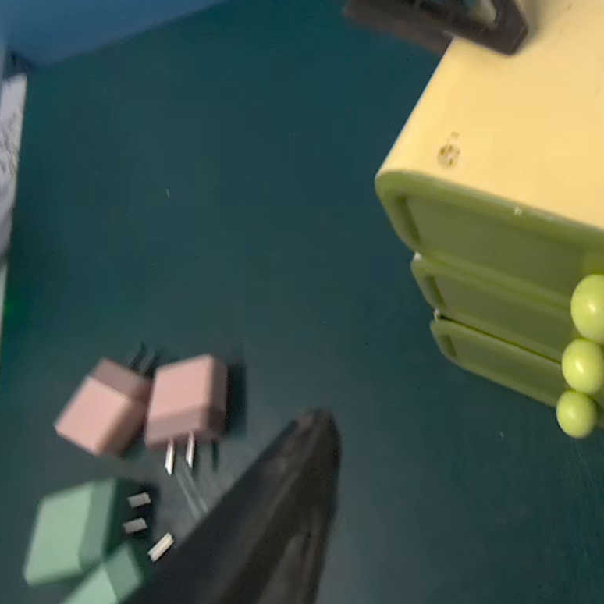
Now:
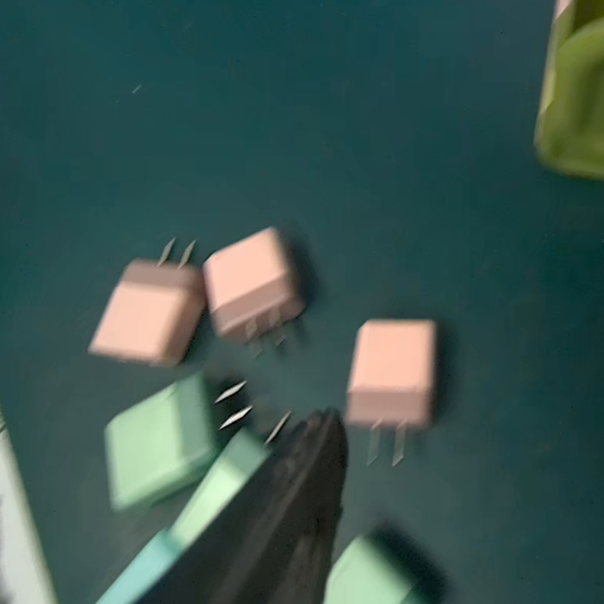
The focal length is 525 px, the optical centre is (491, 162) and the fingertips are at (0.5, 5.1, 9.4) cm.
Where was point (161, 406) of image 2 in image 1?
[81, 500]
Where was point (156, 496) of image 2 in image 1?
[54, 578]
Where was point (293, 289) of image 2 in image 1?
[209, 418]
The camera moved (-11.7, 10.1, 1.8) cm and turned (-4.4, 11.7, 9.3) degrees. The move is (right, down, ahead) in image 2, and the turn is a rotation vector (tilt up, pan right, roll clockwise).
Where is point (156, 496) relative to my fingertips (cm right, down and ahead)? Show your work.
In image 1: (54, 578)
Lens distortion: small
Without the rotation = (54, 578) rotated by (4.4, -11.7, -9.3) degrees = (-37, 671)
Disparity in x = -37 − 156 = -193 px
Pixels from centre = -37 − 491 = -528 px
Depth = (focal length × move right − pixels from centre × move ahead) ÷ disparity = (525 × (-11.7) − (-528) × 1.8) ÷ (-193) = (-6142.5 − (-950.4)) ÷ (-193) = -5192.1 ÷ (-193) = 26.9 cm
Right of the camera ≈ -17.2 cm
Down from the camera ≈ 16.0 cm
Offset = (right, down, depth) − fingertips = (-17.2, 16.0, 26.9) − (0.5, 5.1, 9.4) = (-17.7, 10.9, 17.5) cm
Between the fingers? no
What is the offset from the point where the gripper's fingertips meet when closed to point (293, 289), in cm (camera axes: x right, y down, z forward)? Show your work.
In image 1: (209, 418)
Lens distortion: small
Without the rotation = (209, 418) rotated by (4.4, -11.7, -9.3) degrees = (117, 455)
Disparity in x = 117 − 293 = -176 px
Pixels from centre = 117 − 491 = -374 px
Depth = (focal length × move right − pixels from centre × move ahead) ÷ disparity = (525 × (-11.7) − (-374) × 1.8) ÷ (-176) = (-6142.5 − (-673.2)) ÷ (-176) = -5469.3 ÷ (-176) = 31.1 cm
Right of the camera ≈ -11.8 cm
Down from the camera ≈ 7.0 cm
Offset = (right, down, depth) − fingertips = (-11.8, 7.0, 31.1) − (0.5, 5.1, 9.4) = (-12.3, 1.9, 21.7) cm
Between the fingers? no
